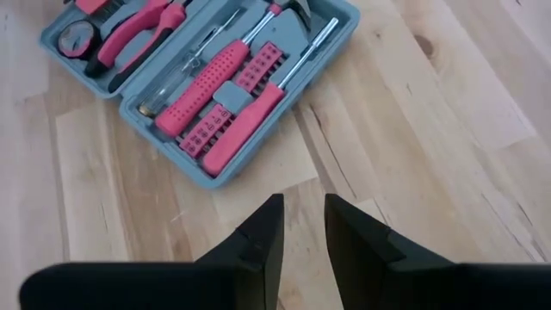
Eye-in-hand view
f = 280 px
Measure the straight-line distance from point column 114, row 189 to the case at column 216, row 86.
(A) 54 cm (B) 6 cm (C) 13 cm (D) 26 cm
C
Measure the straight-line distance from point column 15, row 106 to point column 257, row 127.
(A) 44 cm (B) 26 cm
B
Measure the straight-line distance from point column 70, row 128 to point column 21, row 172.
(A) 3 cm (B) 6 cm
B
